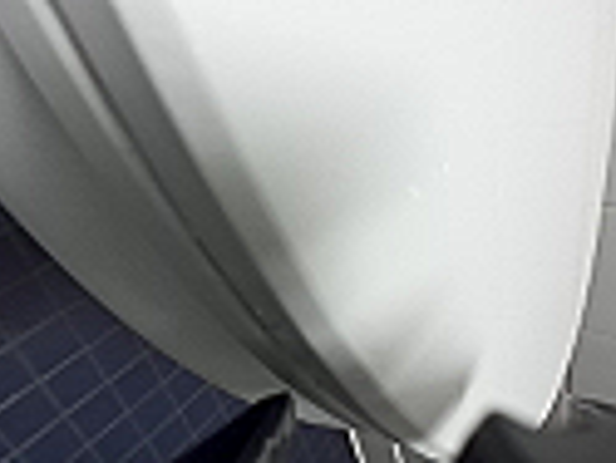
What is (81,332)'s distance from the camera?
522mm

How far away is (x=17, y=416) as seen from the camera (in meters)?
0.478

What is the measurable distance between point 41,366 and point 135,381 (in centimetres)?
11.2

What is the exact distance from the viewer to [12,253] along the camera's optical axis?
469 millimetres

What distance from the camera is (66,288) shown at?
509mm

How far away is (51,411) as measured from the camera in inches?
19.75

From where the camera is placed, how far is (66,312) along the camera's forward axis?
0.509 meters

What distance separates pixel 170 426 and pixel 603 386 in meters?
0.555

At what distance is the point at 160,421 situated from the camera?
1.962 feet

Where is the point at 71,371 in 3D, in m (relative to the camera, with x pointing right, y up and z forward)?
(-0.265, -0.159, 0.515)

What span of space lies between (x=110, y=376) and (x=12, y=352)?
112 millimetres

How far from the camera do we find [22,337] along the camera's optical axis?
1.572 ft

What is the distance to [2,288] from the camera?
46.4 centimetres

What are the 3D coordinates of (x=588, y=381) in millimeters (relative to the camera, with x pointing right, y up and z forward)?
(337, -180, 497)

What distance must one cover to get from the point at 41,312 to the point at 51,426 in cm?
12.8

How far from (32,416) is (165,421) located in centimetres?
16.5

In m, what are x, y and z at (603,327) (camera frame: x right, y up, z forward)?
(0.322, -0.105, 0.452)
